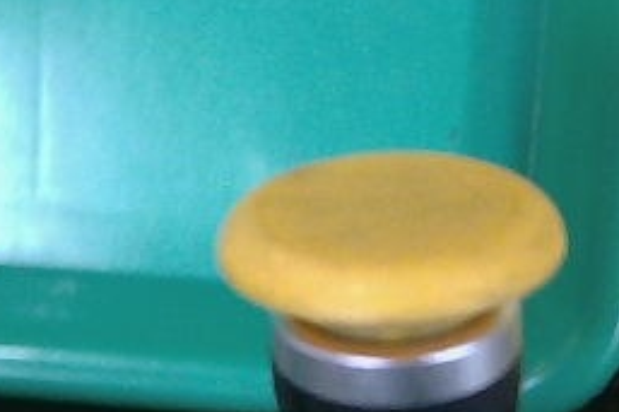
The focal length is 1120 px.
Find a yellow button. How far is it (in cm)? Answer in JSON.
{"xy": [374, 246], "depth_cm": 13.1}
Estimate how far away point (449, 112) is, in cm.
26.0
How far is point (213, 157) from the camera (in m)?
0.265
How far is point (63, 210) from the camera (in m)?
0.268
